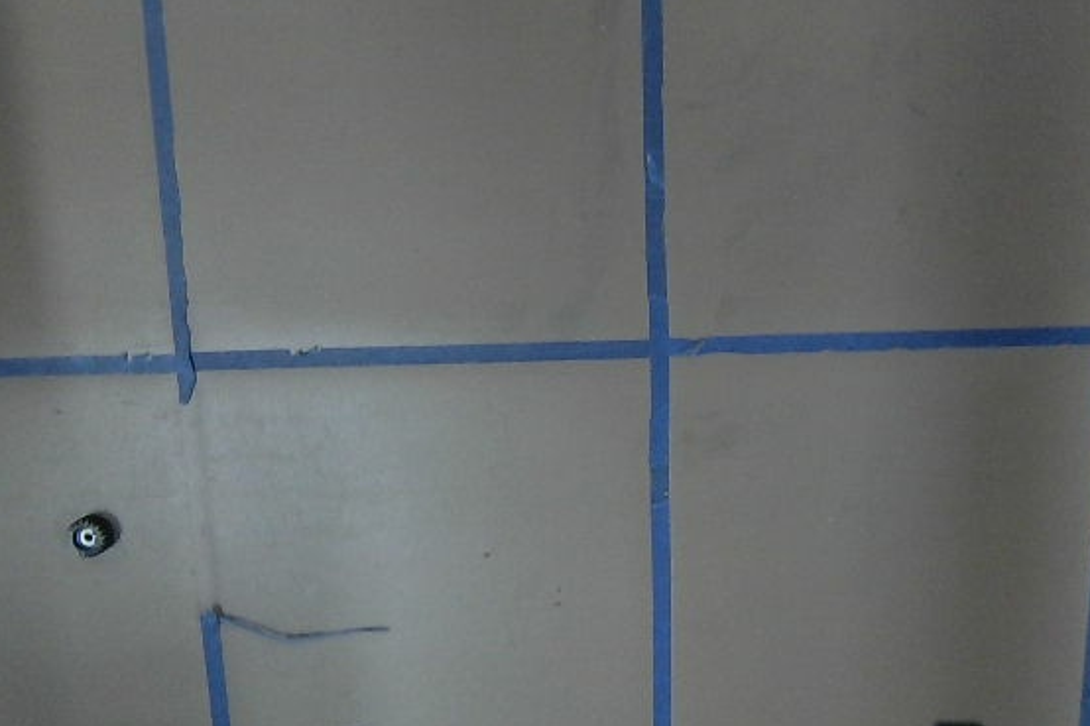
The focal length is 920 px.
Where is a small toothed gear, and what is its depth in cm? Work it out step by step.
Position in the image: (93, 532)
Endpoints: (74, 546), (113, 520)
Span in pixels = sqrt((113 - 74)^2 + (546 - 520)^2) = 47 px
Real span: about 2.4 cm
Depth = focal length * real span / span in pixels = 920 * 2.4 / 47 = 47.0 cm
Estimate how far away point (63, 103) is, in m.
0.452
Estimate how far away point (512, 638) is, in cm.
50.2
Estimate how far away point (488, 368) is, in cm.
47.6
